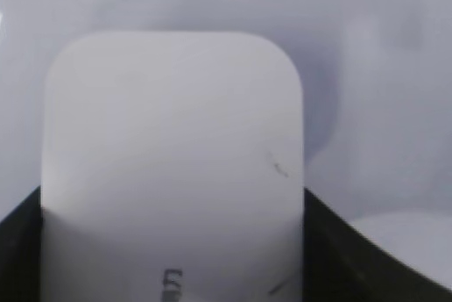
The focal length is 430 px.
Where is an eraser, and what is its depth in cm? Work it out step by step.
Position in the image: (172, 128)
Edges: (41, 189), (303, 189)
Span in pixels = 303 − 41 = 262 px
Real span ≈ 6.0 cm
Depth = focal length × real span ÷ span in pixels = 430 × 6.0 ÷ 262 = 9.8 cm
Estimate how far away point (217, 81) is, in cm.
9.9
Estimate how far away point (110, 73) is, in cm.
10.0
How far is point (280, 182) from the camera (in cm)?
9.9
